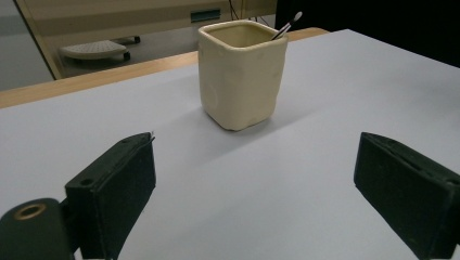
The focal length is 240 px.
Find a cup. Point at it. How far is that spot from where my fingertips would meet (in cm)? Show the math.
Where the fingertips would meet: pixel (251, 143), depth ≈ 11.2 cm
Cup: pixel (242, 74), depth ≈ 23.5 cm
Forward = object depth - fingertip depth = 23.5 - 11.2 = 12.3 cm
Right of the fingertips ≈ 0.3 cm
Down from the fingertips ≈ -6.2 cm
Total distance = sqrt(forward^2 + right^2 + down^2) = sqrt(12.3^2 + 0.3^2 + (-6.2)^2) = 13.8 cm
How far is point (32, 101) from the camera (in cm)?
35.5
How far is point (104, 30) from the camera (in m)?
1.243
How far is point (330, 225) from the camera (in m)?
0.203
